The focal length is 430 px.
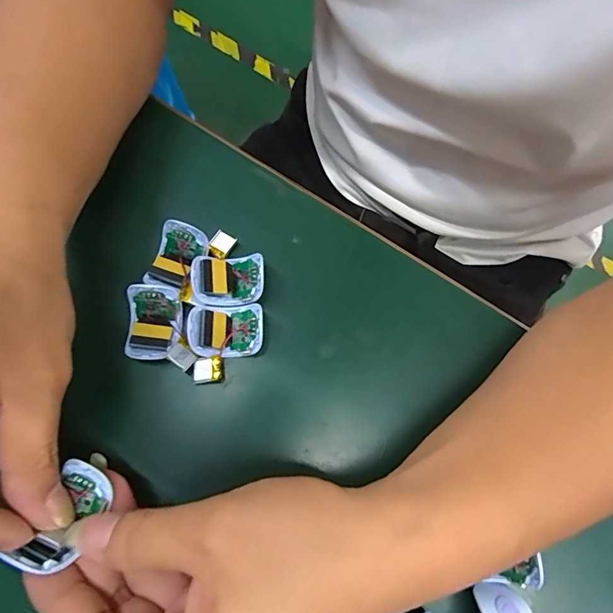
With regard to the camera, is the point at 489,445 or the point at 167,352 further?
the point at 167,352

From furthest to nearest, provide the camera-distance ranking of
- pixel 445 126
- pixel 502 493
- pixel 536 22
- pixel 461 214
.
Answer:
pixel 461 214 → pixel 445 126 → pixel 536 22 → pixel 502 493

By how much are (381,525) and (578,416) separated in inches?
3.90

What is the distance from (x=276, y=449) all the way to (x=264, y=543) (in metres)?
0.27

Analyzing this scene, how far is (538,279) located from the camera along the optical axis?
421 mm

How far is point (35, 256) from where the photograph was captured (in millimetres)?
188

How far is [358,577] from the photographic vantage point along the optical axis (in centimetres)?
14.9

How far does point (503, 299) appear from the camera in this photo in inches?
16.22

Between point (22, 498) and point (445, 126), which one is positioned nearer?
point (22, 498)

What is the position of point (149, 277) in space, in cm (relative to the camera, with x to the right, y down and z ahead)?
(-9.3, -1.7, 25.5)

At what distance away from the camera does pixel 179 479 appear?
0.40 m

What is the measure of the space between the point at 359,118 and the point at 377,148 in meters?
0.03

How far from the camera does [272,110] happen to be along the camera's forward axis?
4.198 feet

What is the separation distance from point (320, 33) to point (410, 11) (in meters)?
0.13

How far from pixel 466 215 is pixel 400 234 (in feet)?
0.19

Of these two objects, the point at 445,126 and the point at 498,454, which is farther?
the point at 445,126

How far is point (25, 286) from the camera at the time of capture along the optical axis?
0.17m

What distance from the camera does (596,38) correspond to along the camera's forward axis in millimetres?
178

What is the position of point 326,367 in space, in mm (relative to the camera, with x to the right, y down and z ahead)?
(19, 58, 410)

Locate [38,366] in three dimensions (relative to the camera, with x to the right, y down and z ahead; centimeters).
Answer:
(-10.7, 2.4, 17.2)

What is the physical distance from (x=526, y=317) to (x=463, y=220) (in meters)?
0.15

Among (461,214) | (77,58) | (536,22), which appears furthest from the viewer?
(461,214)

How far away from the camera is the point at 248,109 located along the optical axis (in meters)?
1.25
